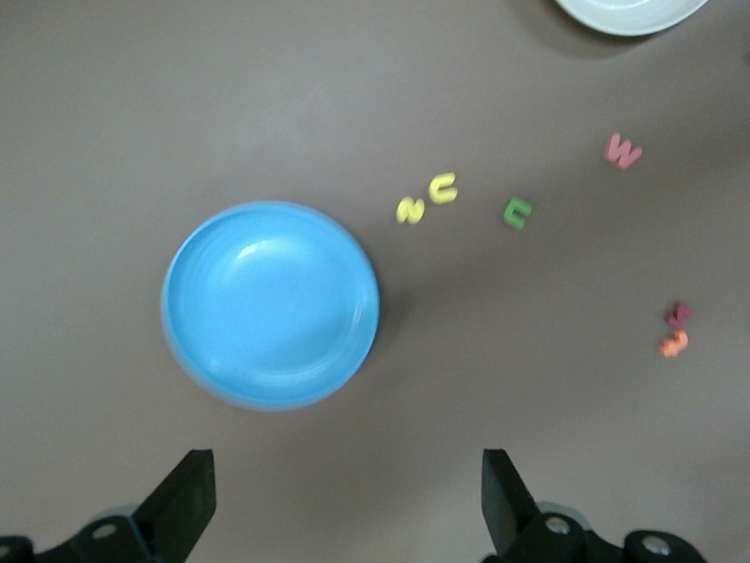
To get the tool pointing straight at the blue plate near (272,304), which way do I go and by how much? left: 9.3 cm, up: 2.0 cm
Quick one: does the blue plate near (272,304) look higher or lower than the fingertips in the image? higher
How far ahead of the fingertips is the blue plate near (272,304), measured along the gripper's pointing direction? 28.0 cm
